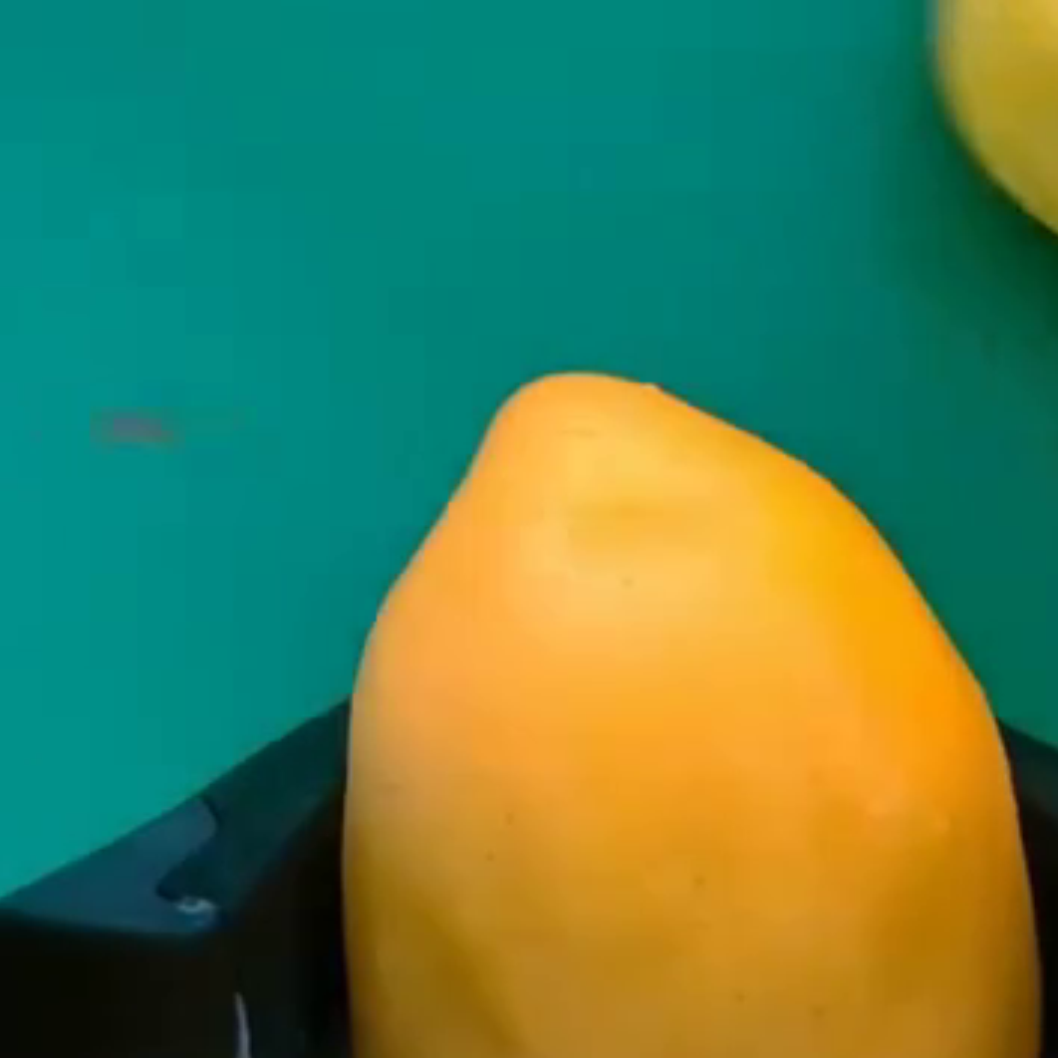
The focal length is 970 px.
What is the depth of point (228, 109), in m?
0.131
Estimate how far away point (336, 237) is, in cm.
13.0
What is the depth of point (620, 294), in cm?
12.5
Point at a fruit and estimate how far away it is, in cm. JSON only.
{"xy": [682, 868], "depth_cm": 6.4}
